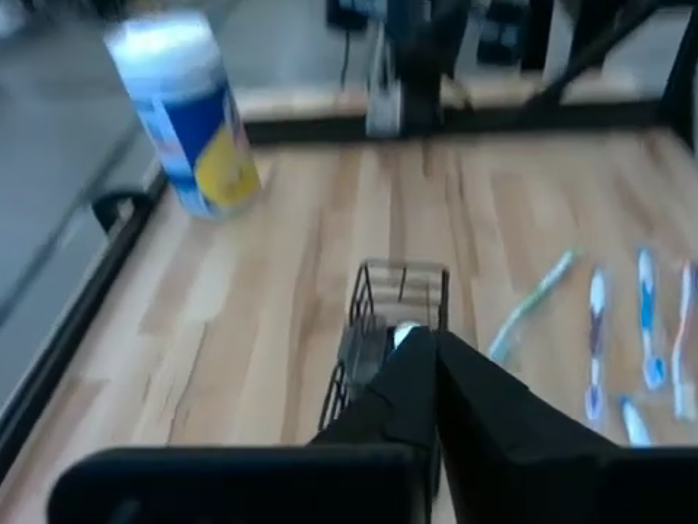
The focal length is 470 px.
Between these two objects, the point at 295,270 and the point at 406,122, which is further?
the point at 406,122

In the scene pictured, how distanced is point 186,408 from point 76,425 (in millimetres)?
108

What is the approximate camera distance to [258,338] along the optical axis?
20.92 inches

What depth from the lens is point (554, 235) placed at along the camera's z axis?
0.594 m

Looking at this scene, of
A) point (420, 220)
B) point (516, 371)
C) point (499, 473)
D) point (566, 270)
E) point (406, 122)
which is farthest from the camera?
point (406, 122)

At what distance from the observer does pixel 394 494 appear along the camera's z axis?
3.6cm

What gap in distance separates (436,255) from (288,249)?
19.7 cm

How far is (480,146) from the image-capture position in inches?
30.65

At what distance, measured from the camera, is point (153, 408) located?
0.483 metres

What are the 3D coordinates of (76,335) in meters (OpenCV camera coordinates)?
(-0.306, 0.083, 0.555)

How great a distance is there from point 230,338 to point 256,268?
0.365 ft

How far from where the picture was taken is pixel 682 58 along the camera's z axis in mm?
650

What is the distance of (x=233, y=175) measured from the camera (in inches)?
25.25

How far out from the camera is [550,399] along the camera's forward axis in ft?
1.408

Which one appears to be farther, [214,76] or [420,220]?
[420,220]

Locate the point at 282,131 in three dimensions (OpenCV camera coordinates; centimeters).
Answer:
(-11.7, -23.4, 86.0)

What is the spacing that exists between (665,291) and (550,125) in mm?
378

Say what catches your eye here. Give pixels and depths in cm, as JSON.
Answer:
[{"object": "holder", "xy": [388, 296], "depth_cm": 54.9}]
